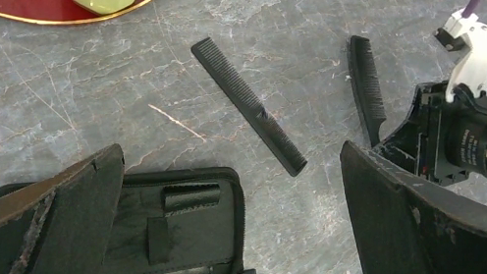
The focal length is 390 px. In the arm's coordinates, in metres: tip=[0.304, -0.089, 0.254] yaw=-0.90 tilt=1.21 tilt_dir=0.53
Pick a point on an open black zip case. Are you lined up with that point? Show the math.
Open black zip case: at (162, 261)
Going straight down, the gripper lands at: (150, 195)
Error right in the picture ≈ 0.016 m
Error up in the picture ≈ -0.057 m
Picture right, in the arm's axes = (cos(yaw), sin(yaw)) = (cos(-0.90), sin(-0.90)) = (0.622, -0.783)
Picture up, in the arm's axes = (-sin(yaw), cos(yaw)) = (0.783, 0.622)
Move = error right * picture right + error up * picture up = 0.016 * (0.622, -0.783) + (-0.057) * (0.783, 0.622) = (-0.035, -0.048) m
Goal = tip + move = (0.304, -0.089) + (-0.035, -0.048) = (0.269, -0.137) m
Length of the move = sqrt((-0.035)^2 + (-0.048)^2) = 0.059 m
Lined up (within 0.02 m)? 0.059 >= 0.02, so no
